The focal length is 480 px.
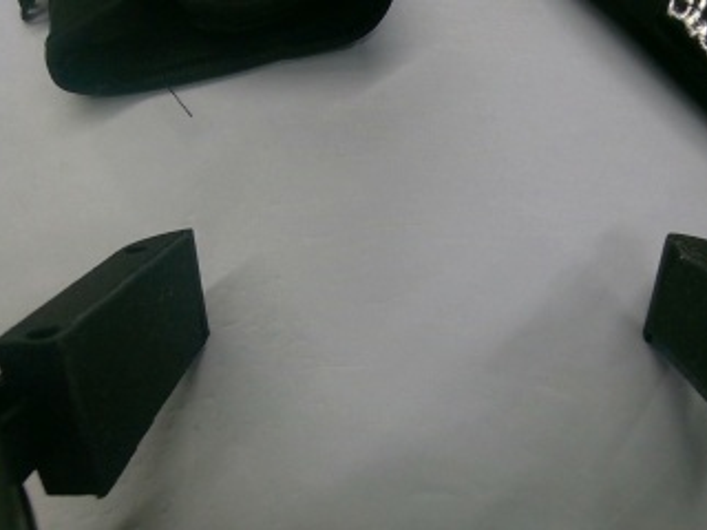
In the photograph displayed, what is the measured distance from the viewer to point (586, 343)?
0.315 ft

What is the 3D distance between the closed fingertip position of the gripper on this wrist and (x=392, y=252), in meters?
0.006

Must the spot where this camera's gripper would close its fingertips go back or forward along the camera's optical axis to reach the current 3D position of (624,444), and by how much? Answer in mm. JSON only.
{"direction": "back", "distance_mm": 19}

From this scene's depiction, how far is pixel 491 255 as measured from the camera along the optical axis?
10.6 cm

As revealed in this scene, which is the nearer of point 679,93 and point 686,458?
point 686,458

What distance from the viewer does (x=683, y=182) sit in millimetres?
110

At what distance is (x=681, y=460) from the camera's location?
0.281 ft

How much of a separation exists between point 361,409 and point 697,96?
0.395ft

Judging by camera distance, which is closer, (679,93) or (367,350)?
(367,350)

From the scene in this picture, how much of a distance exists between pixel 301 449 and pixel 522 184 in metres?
0.077

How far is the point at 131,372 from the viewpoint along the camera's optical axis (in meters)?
0.073

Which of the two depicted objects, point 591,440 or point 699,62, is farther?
point 699,62

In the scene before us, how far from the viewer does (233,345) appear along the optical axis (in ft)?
0.331

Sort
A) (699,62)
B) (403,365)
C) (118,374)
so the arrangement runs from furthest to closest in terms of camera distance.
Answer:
(699,62)
(403,365)
(118,374)

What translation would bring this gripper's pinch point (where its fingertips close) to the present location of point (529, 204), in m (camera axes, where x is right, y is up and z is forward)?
(0.027, 0.010, 0.003)

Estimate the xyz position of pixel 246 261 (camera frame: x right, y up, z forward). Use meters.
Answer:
(-0.023, 0.001, 0.108)

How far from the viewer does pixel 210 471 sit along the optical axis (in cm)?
9.1

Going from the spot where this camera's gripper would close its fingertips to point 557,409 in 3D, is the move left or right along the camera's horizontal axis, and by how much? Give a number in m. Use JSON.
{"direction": "right", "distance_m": 0.026}

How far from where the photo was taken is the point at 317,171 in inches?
4.62

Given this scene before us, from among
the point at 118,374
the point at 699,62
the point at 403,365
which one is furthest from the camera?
the point at 699,62

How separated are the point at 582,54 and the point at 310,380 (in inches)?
4.47

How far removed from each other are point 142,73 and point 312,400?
0.306 feet

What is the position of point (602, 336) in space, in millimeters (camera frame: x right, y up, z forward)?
(52, -15, 96)

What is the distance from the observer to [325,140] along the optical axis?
0.396 feet

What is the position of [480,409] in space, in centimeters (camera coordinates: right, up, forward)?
(2.5, -2.8, 9.2)

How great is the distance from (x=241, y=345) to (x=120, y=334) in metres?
0.032
